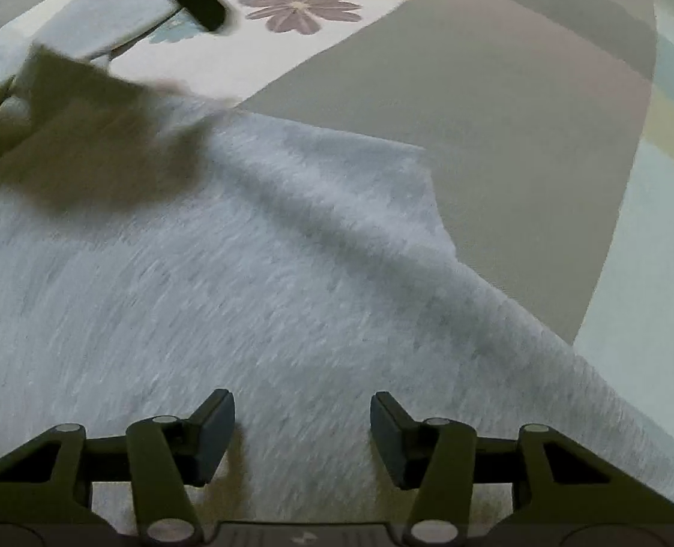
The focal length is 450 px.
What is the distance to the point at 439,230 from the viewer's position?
230 millimetres

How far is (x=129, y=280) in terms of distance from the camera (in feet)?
0.673

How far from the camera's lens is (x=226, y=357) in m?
0.190

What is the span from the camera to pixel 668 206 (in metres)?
0.271

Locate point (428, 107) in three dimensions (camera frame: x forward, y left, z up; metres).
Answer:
(0.289, -0.064, 0.115)

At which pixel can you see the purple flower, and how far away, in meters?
(299, 9), 0.355 meters

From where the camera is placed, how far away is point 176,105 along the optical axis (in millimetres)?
262

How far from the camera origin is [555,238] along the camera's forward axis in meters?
0.241

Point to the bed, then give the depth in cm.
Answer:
[500, 138], 27.9 cm

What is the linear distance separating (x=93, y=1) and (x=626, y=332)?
55.2 centimetres

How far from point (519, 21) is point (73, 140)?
0.421 m

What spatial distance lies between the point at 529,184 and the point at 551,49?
0.209m

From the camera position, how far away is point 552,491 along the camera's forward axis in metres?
0.063

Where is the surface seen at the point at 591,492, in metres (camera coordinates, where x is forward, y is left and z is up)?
(0.061, -0.044, -0.036)

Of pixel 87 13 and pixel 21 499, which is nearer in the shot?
pixel 21 499

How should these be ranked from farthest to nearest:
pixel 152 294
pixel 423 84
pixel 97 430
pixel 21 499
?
pixel 423 84 → pixel 152 294 → pixel 97 430 → pixel 21 499

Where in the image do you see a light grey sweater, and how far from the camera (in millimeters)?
(212, 306), 202 millimeters

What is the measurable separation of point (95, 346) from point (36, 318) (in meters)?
0.042

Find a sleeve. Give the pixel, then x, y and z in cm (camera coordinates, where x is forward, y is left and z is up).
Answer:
(110, 6), at (35.5, 22.5, 27.9)

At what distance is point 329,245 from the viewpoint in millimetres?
220

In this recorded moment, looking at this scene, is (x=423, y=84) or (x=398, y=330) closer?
(x=398, y=330)
